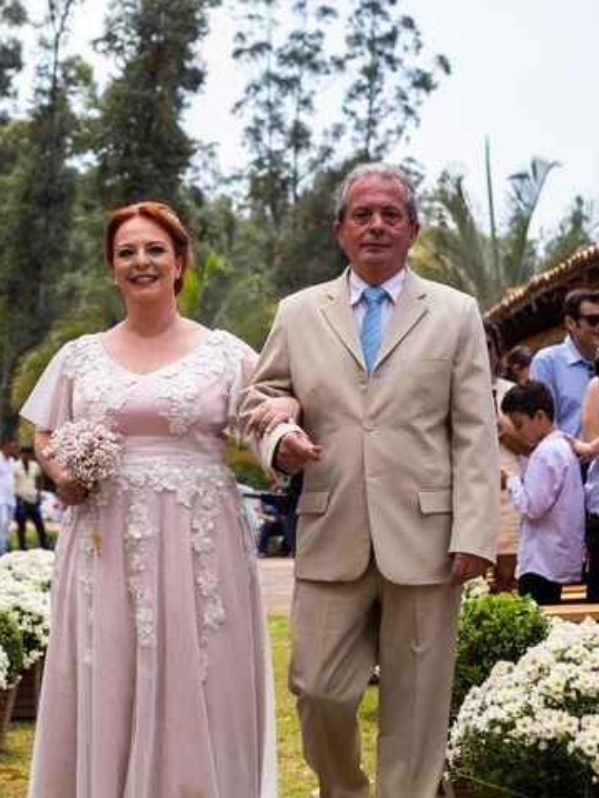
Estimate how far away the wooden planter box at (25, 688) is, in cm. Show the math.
Endpoints: (38, 659), (29, 721)
Physical size ≈ 37.0 cm
Size in the image = √((38 − 29)² + (721 − 659)²) = 63 px
Focal length ≈ 1430 px
Depth = focal length × physical size ÷ size in the image = 1430 × 37.0 ÷ 63 = 839.8 cm
